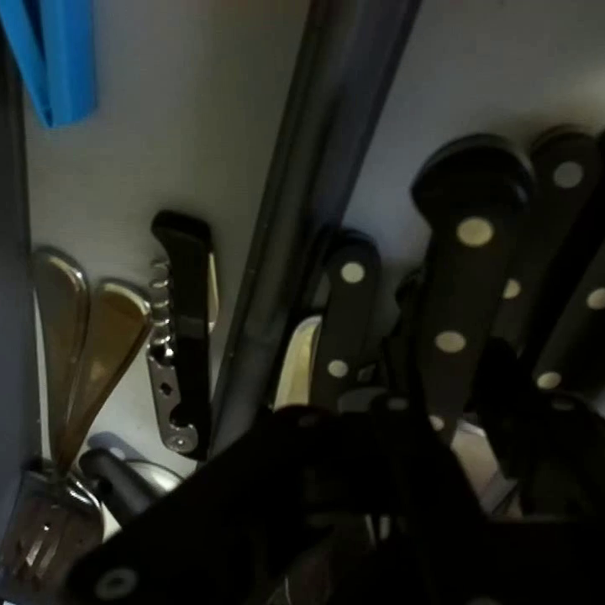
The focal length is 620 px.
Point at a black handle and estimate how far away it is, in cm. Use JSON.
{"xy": [352, 267], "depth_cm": 19.9}
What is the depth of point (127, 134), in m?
0.198
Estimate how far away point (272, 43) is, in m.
0.171
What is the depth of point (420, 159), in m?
0.183
